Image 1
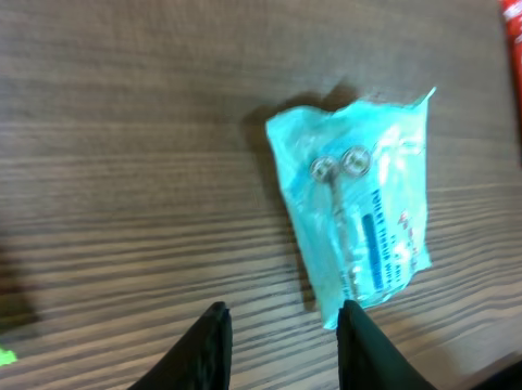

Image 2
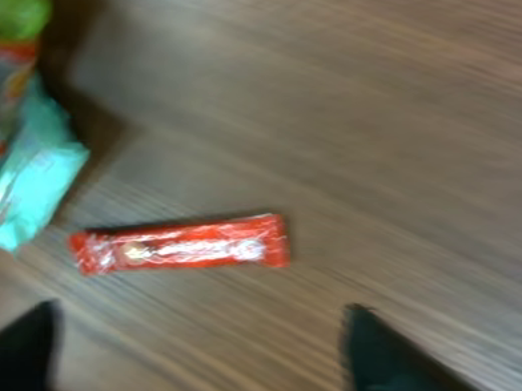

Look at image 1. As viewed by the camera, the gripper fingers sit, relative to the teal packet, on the left.
